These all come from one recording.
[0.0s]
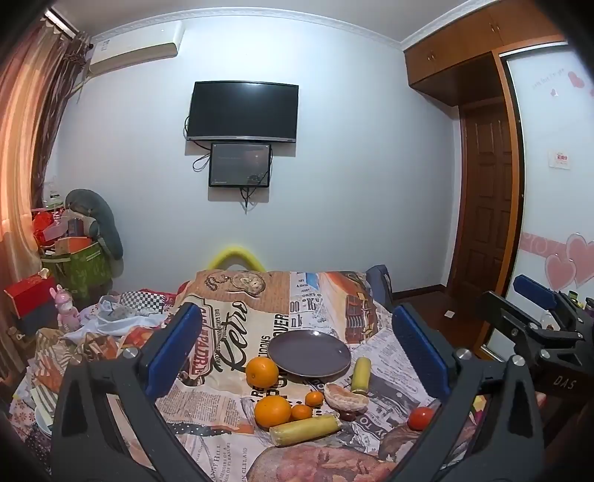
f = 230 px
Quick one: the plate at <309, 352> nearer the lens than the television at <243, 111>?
yes

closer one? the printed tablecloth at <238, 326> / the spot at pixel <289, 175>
the printed tablecloth at <238, 326>

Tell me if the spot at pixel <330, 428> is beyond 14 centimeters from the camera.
yes

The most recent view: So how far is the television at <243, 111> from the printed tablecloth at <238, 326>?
130.6 centimeters

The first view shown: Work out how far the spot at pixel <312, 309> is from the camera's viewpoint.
69.9 centimeters

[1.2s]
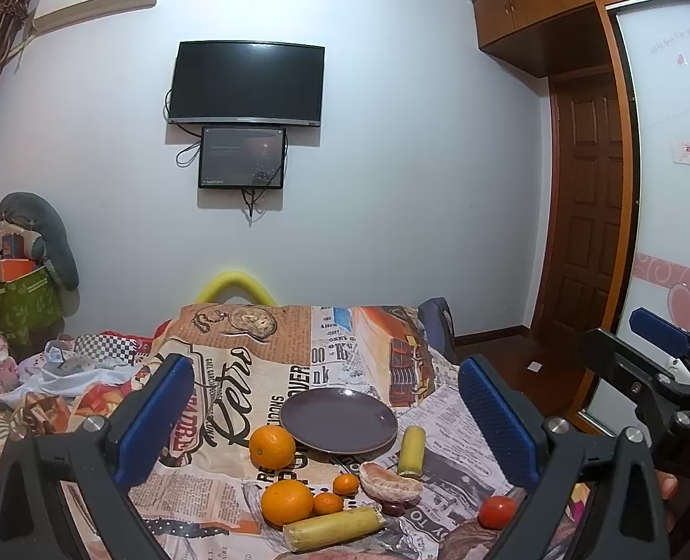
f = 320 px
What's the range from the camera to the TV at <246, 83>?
121.0 centimeters

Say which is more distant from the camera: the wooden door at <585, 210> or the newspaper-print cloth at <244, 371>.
the wooden door

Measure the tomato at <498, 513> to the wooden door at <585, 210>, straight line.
208.5 centimeters

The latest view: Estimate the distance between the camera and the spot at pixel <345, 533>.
26.5 centimeters

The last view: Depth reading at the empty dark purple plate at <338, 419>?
51.2 centimeters

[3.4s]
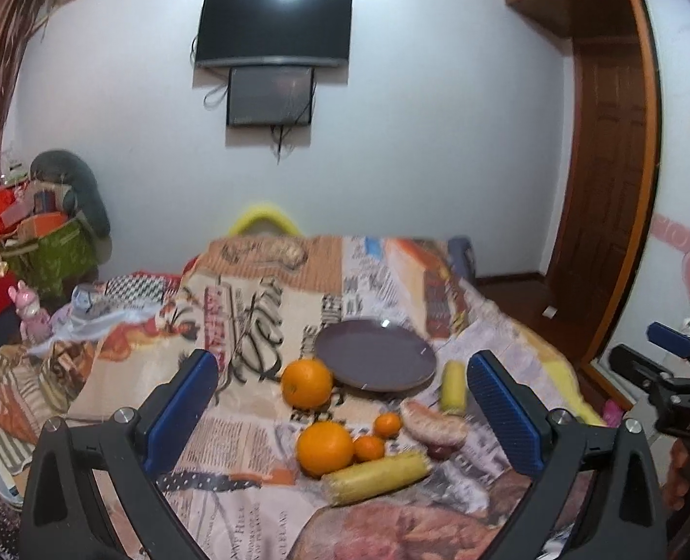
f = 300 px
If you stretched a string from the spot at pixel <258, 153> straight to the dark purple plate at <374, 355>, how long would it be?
119.5 centimeters

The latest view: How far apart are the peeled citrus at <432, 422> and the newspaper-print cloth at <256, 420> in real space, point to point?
21.4 centimeters

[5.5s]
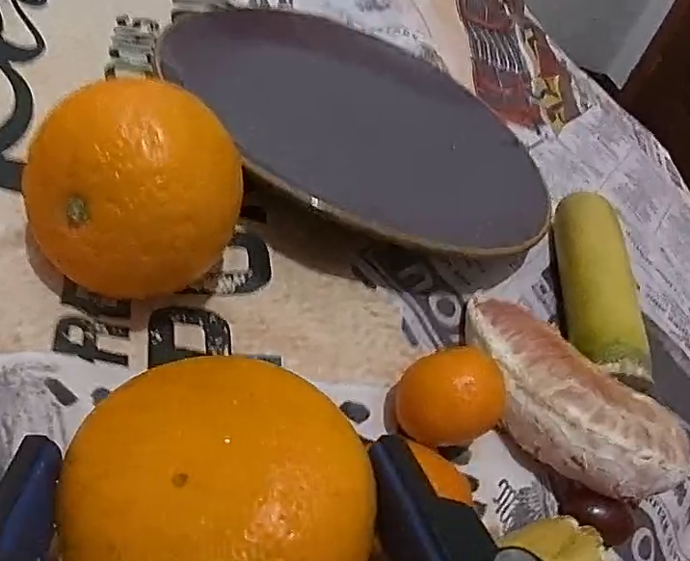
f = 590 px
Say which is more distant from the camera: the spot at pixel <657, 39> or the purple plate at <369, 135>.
the spot at pixel <657, 39>

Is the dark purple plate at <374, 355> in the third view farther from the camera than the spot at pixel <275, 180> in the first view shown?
no

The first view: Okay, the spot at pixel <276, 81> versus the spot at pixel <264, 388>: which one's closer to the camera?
the spot at pixel <264, 388>

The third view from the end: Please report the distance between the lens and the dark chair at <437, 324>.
165.9 centimeters

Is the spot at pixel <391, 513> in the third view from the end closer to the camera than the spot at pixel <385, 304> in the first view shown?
yes

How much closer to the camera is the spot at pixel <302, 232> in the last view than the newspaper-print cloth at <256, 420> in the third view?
11.3 centimeters

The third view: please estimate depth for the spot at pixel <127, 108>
100.6 centimeters

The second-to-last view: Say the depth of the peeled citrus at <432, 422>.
31.0 centimeters

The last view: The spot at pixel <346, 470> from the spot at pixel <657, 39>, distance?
233.4 centimeters

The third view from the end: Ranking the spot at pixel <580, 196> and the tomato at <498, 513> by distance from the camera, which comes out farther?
the spot at pixel <580, 196>

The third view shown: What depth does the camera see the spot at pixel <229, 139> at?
123.7 centimeters

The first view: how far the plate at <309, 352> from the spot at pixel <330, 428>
24.1 centimeters

